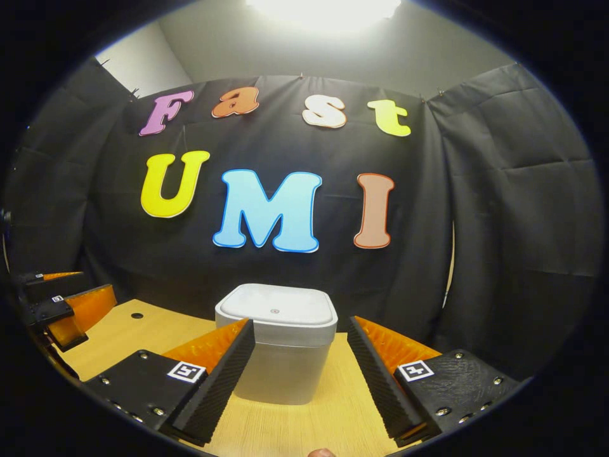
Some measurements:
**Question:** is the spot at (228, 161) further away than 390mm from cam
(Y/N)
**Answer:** Y.

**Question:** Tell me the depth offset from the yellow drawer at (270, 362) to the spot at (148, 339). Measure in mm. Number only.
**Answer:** Yellow drawer not found.

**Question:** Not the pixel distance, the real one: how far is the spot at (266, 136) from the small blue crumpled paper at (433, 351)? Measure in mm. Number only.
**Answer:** No small blue crumpled paper visible.

